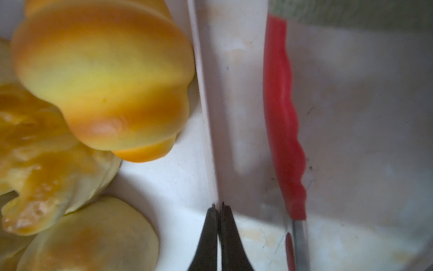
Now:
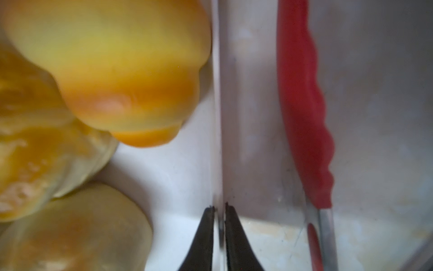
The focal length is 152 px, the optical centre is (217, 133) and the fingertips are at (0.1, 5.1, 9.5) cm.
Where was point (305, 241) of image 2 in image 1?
[284, 250]
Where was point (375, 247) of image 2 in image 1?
[355, 265]
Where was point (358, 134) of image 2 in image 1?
[342, 150]
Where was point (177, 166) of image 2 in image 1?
[174, 175]
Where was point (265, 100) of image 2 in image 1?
[254, 108]
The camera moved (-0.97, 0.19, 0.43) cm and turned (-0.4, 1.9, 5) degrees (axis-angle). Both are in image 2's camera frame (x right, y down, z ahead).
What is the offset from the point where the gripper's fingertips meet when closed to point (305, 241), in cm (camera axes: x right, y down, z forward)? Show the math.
Match in image 1: (284, 250)
Lens distortion: small
Without the rotation = (284, 250) rotated by (0.4, -1.9, -5) degrees = (287, 241)
Shift in x = 287 - 305 = -18 px
Pixels from centre = 287 - 217 = 70 px
Depth = (focal length * move right - pixels from centre * move ahead) / shift = (152 * (-0.97) - 70 * 0.43) / (-18) = (-147.44 - 30.1) / (-18) = -177.54 / (-18) = 9.9 cm
Right of the camera ≈ 5.6 cm
Down from the camera ≈ 6.5 cm
Offset = (right, down, depth) - fingertips = (5.6, 6.5, 9.9) - (0.1, 5.1, 9.5) = (5.5, 1.4, 0.4) cm
Would closing now pinch that exact spot? no
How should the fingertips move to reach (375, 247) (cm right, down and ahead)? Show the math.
Match in image 1: (355, 265)
Lens distortion: small, but non-square pixels can throw off triangulation
Estimated depth ≈ 9.9 cm
Right of the camera ≈ 10.3 cm
Down from the camera ≈ 7.0 cm
Offset = (right, down, depth) - fingertips = (10.3, 7.0, 9.9) - (0.1, 5.1, 9.5) = (10.2, 1.9, 0.4) cm
Would closing now pinch that exact spot? no
